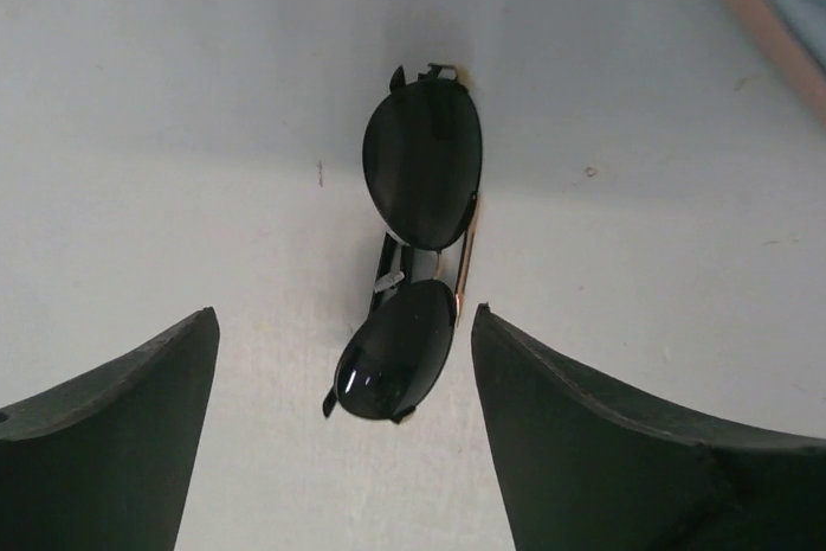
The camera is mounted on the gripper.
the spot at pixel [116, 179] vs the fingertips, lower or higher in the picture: higher
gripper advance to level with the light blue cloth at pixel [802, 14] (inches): 3.2
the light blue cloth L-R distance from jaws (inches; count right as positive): 5.7
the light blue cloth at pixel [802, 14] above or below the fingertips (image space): above
